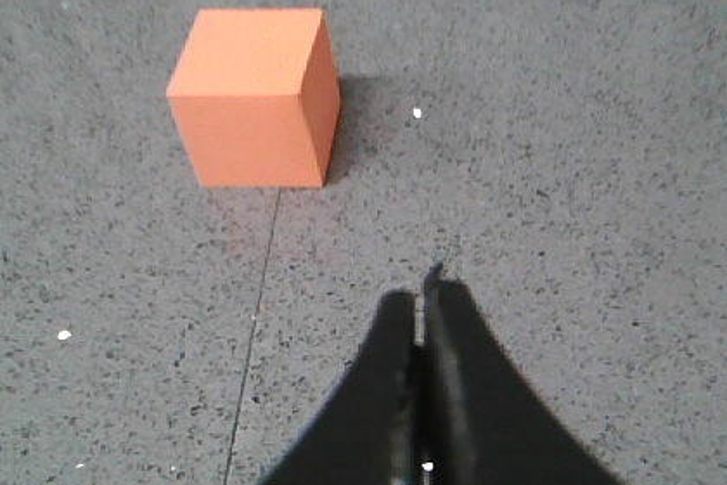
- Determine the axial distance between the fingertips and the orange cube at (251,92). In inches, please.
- Roughly 9.8 in.
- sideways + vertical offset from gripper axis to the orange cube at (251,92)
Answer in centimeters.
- 7.3 cm to the left, 4.8 cm down.
